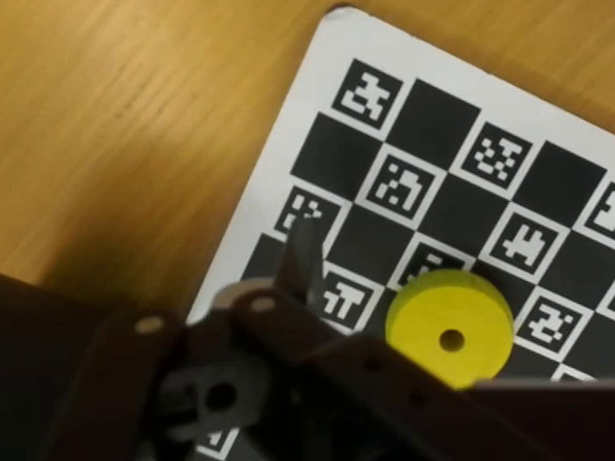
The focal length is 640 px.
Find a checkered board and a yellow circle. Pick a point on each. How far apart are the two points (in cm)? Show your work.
Checkered board: pixel (451, 176), depth ~ 17.9 cm
Yellow circle: pixel (451, 325), depth ~ 18.1 cm
Offset across the image ~ 4.3 cm
Depth offset = 18.1 - 17.9 = 0.2 cm
Straight-line distance = sqrt(offset across the image**2 + depth offset**2) = sqrt(4.3**2 + 0.2**2) = 4.3 cm
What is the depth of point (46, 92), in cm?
18.5
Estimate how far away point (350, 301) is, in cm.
19.1
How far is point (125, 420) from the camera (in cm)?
8.6
